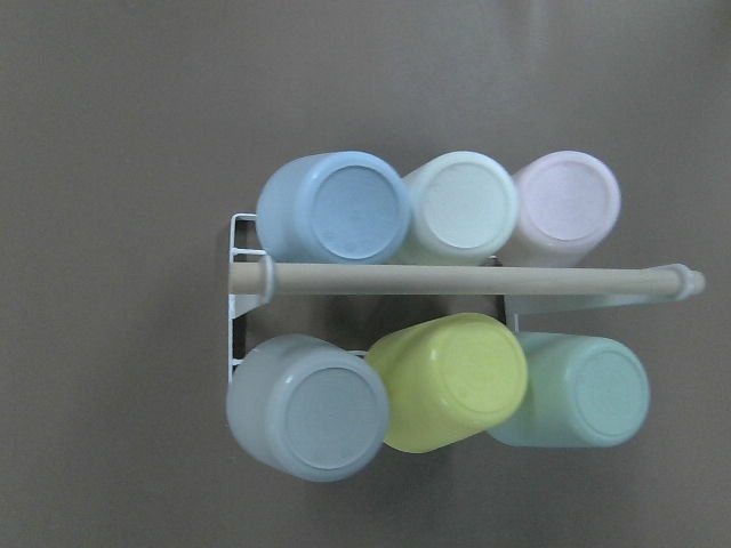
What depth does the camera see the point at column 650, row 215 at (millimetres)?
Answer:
Maybe 512 millimetres.
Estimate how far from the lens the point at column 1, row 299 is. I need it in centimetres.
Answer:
33.6 centimetres or so.
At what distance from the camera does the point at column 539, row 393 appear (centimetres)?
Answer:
Somewhere near 28.9 centimetres.
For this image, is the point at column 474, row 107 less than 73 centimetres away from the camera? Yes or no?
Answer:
Yes.
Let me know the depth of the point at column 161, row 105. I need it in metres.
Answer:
0.381 metres from the camera.
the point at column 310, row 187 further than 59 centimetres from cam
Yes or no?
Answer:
No.
